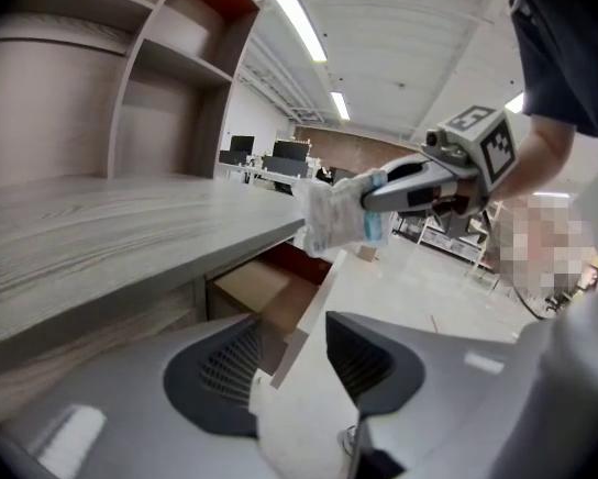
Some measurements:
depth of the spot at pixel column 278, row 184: 10 ft.
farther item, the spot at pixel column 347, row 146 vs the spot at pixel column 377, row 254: The spot at pixel column 347, row 146.
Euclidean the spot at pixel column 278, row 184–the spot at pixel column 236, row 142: 4 ft.
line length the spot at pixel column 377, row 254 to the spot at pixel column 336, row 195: 8 ft.
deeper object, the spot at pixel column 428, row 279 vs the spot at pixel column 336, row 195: The spot at pixel column 428, row 279.
